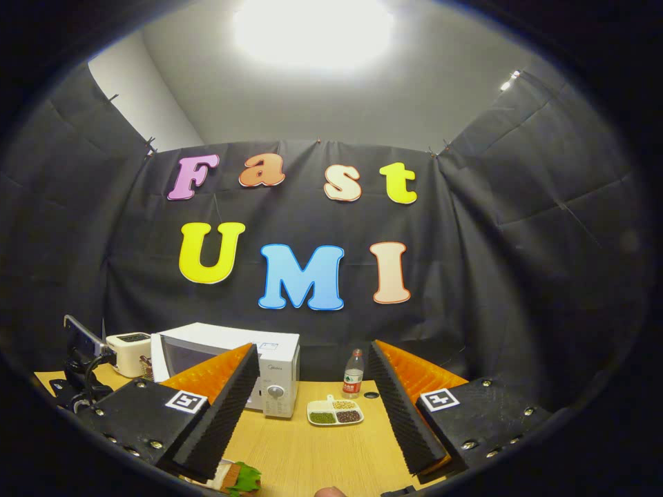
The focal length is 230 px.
farther from viewpoint the spot at pixel x=450, y=242 vs the spot at pixel x=161, y=110: the spot at pixel x=161, y=110
the spot at pixel x=145, y=317 distance from lens: 29.3 inches
the spot at pixel x=321, y=114 minus the spot at pixel x=167, y=184 depth: 41.9 inches
the spot at pixel x=304, y=277 camera range: 35.4 inches
